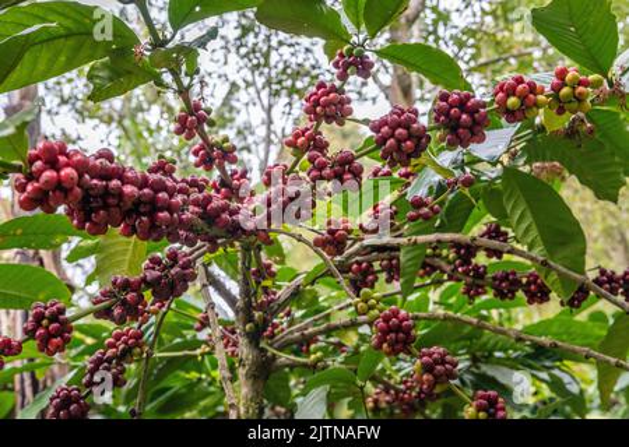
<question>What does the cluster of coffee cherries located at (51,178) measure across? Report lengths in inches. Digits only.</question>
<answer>2.1</answer>
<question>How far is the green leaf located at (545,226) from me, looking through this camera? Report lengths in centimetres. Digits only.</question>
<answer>88.1</answer>
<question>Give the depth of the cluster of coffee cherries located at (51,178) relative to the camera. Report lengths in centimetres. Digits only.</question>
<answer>63.9</answer>
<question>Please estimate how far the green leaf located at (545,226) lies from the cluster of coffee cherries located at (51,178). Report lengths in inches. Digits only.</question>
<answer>18.2</answer>
